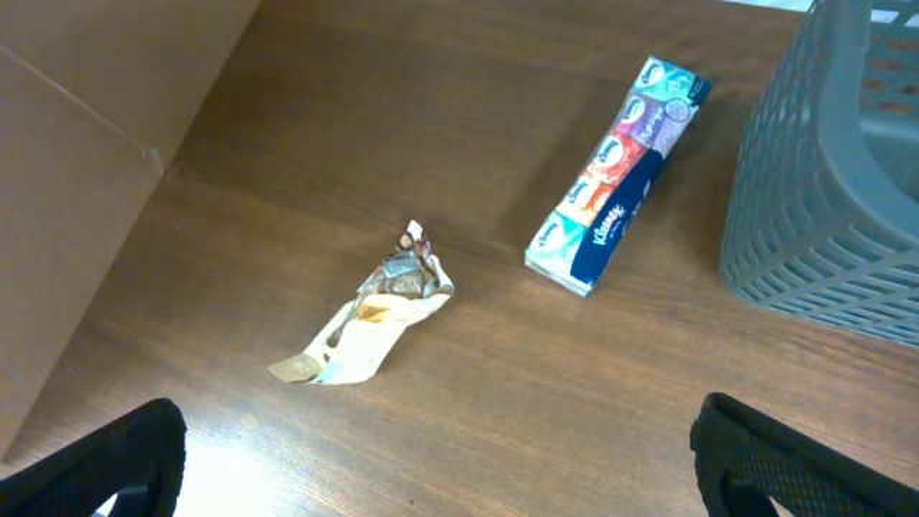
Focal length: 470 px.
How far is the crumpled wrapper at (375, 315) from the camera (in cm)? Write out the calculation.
Physical span: about 16.9 cm
Edges: (311, 382), (435, 254)
Span in the image = sqrt((435 - 311)^2 + (382 - 254)^2) = 178 px
Depth = focal length * physical span / span in the image = 470 * 16.9 / 178 = 44.6 cm
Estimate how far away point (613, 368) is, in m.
0.467
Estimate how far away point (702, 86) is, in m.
0.486
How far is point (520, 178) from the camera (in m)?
0.547
